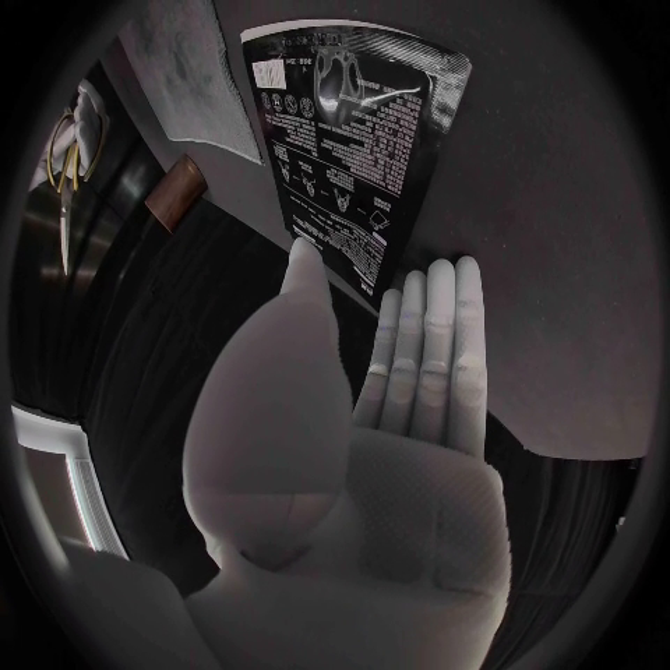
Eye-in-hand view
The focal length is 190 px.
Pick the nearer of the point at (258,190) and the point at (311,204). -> point at (311,204)
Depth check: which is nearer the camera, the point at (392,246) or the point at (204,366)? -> point at (392,246)
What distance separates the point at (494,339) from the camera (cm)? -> 11.9
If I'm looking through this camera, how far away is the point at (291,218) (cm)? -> 17.5
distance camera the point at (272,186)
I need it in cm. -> 17.3
